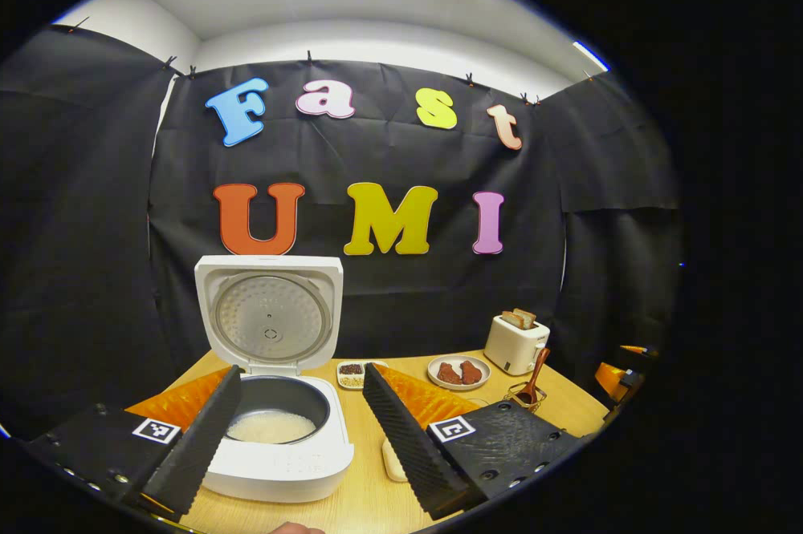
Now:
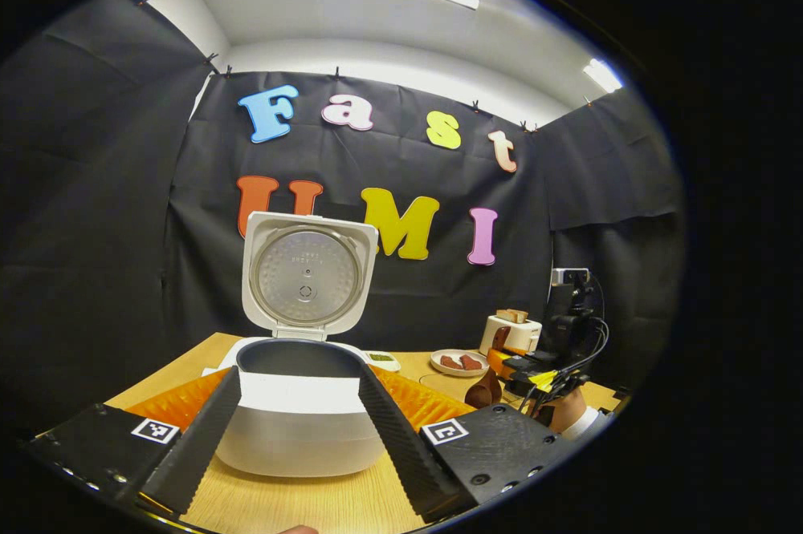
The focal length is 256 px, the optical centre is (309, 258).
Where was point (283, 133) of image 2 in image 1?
[257, 132]
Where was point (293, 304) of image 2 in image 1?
[261, 345]
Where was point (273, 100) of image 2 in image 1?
[242, 97]
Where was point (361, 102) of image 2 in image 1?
[339, 86]
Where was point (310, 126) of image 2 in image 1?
[285, 120]
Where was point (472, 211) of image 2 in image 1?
[475, 196]
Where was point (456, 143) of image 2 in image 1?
[452, 122]
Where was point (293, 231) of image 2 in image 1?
[246, 278]
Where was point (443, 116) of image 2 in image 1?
[434, 93]
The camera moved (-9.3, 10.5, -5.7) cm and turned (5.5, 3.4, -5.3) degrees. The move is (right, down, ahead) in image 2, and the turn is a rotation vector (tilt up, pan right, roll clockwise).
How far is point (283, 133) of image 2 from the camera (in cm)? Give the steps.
Same point in image 1: (257, 132)
Lens distortion: too large to triangulate
Depth by eye ≈ 90.1 cm
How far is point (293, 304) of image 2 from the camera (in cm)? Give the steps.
Same point in image 1: (261, 345)
Lens distortion: too large to triangulate
Depth by eye ≈ 44.4 cm
